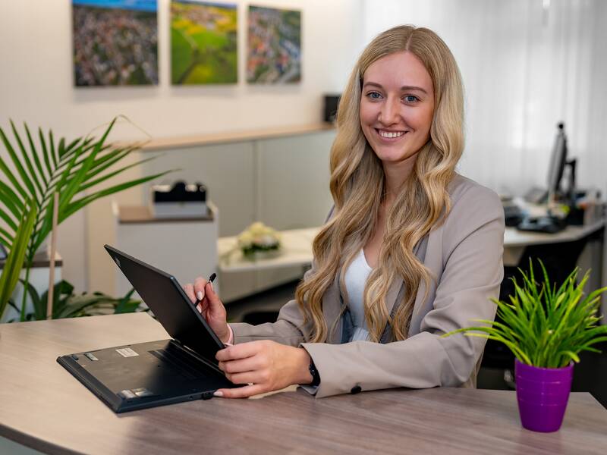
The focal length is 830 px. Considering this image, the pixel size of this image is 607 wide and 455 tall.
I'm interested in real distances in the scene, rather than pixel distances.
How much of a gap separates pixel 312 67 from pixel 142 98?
6.89 feet

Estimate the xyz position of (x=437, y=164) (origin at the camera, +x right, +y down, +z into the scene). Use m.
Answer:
(0.35, -0.16, 2.17)

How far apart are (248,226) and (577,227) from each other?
97.9 inches

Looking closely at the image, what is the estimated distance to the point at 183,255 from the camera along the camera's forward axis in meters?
4.73

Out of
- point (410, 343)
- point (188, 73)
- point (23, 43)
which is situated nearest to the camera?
point (410, 343)

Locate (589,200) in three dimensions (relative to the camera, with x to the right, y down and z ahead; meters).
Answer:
(1.97, -0.18, 5.67)

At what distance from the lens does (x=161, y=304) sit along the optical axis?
1.85 m

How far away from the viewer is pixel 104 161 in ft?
9.52

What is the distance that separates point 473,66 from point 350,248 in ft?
18.1

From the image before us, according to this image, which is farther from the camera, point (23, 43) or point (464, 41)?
point (464, 41)

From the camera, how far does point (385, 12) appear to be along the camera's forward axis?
7.76 metres

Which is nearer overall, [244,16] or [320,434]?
[320,434]

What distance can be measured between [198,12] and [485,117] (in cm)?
279

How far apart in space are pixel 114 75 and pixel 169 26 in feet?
2.14

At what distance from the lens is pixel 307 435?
155 centimetres

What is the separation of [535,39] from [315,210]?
2.44m

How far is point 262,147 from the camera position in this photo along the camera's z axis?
654 cm

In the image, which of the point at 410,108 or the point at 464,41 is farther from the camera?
the point at 464,41

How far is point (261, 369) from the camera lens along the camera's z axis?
1734 millimetres

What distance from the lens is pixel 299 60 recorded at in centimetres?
746

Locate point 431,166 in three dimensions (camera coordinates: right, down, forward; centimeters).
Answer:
(34, -16, 217)

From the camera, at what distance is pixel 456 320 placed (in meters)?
1.88

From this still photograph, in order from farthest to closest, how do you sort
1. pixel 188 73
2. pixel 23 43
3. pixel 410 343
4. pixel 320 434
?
pixel 188 73, pixel 23 43, pixel 410 343, pixel 320 434
